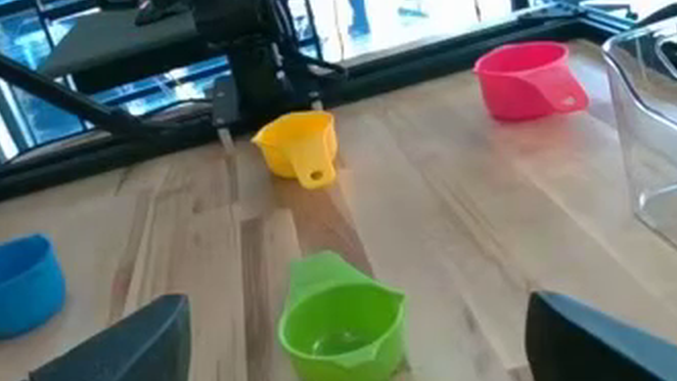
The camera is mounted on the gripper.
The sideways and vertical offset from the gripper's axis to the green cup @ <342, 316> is 1 cm right and 13 cm down.
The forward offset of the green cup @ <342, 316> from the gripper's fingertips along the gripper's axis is 24 cm.
